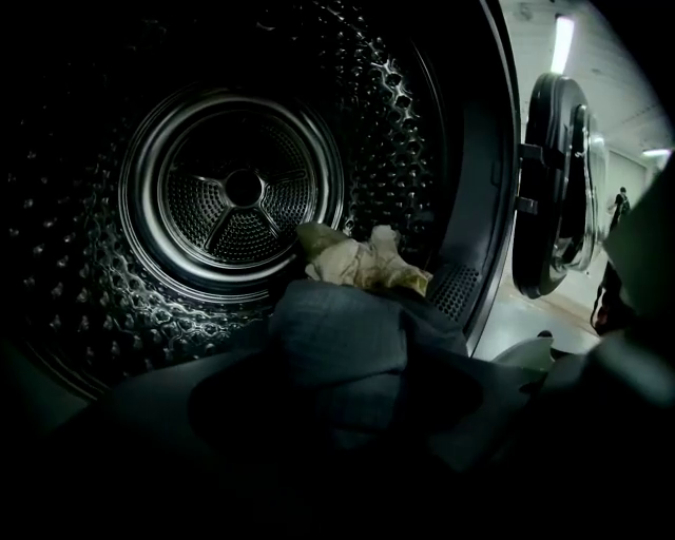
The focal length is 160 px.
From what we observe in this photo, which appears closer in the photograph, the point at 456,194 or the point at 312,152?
the point at 456,194

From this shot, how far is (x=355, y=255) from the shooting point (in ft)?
0.87

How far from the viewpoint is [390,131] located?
27.9 centimetres

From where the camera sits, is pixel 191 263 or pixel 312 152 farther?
pixel 312 152

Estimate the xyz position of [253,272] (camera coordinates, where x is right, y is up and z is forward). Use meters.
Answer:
(-0.235, -0.010, 0.415)

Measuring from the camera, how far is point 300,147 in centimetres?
38.0

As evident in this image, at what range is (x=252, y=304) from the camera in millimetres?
407

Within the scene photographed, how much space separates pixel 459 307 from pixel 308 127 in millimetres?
527

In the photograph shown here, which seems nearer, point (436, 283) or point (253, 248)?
point (436, 283)

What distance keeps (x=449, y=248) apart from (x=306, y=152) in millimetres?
442

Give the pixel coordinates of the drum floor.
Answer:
(227,325)

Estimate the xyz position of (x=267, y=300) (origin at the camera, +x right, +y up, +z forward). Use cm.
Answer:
(-20.2, -9.0, 43.2)

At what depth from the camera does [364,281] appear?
25.2 cm

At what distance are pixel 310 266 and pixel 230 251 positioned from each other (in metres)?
0.25

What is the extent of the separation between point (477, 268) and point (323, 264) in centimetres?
22.6

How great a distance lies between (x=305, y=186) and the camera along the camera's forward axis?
0.44 metres

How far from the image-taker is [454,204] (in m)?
0.20

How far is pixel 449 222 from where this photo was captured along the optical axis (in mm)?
199
